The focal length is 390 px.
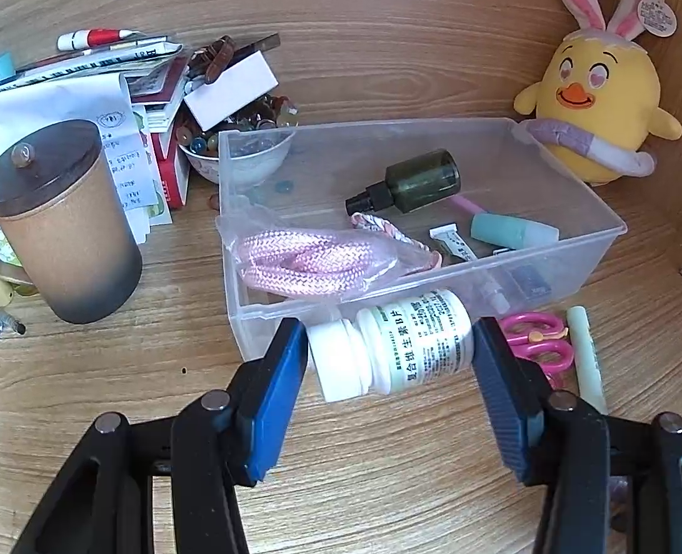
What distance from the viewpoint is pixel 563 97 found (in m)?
0.324

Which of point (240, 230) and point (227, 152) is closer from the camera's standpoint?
point (240, 230)

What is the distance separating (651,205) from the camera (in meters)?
0.359

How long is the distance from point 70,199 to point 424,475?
242mm

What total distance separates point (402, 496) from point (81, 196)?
0.774ft

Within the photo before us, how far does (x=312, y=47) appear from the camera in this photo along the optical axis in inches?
12.72

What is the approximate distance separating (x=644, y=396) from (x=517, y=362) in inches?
8.37

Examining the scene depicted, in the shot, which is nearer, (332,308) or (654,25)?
(332,308)

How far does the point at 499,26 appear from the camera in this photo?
337mm

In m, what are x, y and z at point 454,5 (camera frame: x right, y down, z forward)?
(0.111, -0.280, 0.313)

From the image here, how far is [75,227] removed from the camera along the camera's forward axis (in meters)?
0.183

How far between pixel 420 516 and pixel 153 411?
0.158 meters

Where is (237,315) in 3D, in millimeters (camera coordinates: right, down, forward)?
(-43, 16, 157)

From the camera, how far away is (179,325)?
0.242 meters

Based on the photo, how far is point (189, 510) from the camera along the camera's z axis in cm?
5.2

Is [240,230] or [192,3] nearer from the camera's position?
[240,230]

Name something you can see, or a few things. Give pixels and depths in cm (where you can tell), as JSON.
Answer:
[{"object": "clear plastic box", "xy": [597, 251]}, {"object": "brown lidded mug", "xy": [59, 213]}, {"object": "plush chick", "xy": [597, 102], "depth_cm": 29.2}, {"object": "white pill bottle", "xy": [410, 348], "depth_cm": 11.2}]

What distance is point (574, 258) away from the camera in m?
0.218
